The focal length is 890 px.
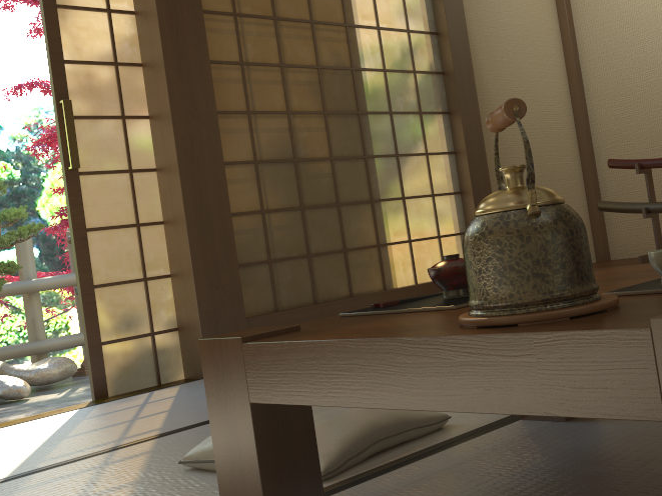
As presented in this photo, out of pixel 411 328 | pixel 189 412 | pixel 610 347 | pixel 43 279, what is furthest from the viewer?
pixel 43 279

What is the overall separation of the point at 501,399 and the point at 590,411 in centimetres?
12

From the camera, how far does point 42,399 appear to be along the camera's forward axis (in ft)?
16.5

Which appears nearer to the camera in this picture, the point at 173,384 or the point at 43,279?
the point at 173,384

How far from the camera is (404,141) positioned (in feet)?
16.9

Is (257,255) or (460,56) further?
(460,56)

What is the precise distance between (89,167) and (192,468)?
2113 mm

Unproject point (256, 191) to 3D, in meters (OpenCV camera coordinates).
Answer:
(-0.37, -0.28, 4.41)

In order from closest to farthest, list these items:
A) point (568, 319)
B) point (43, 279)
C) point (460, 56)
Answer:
1. point (568, 319)
2. point (460, 56)
3. point (43, 279)

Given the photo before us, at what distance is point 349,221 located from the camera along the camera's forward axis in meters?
4.80

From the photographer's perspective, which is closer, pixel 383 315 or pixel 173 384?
pixel 383 315

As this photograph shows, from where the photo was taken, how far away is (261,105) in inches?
176

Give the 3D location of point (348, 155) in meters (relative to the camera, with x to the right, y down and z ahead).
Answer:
(0.09, -0.51, 4.84)

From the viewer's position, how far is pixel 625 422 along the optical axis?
1971 millimetres

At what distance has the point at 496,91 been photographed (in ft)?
18.9

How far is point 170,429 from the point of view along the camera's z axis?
277 centimetres

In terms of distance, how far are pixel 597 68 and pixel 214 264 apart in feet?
11.5

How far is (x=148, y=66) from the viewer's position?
411 centimetres

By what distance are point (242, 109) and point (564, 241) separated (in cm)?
341

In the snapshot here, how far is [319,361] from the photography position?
4.40 ft

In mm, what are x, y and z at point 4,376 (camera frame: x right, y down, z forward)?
(-1848, 726, 5125)

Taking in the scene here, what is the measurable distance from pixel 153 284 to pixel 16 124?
6627 millimetres

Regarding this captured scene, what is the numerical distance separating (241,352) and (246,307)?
2.82 meters
